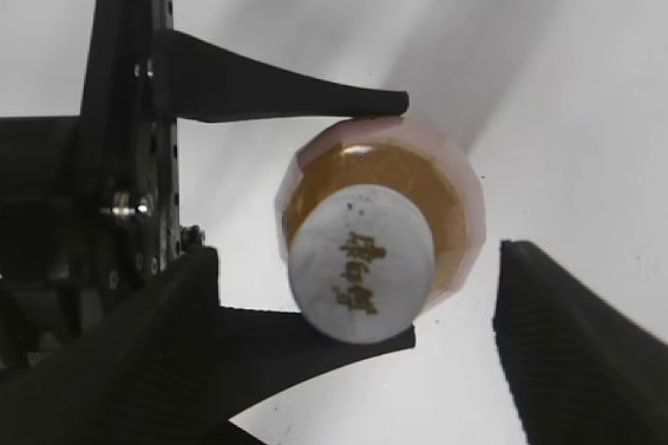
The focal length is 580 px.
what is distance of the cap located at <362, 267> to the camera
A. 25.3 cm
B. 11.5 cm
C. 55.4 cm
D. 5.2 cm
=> B
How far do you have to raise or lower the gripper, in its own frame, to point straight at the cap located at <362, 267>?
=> 0.7 cm up
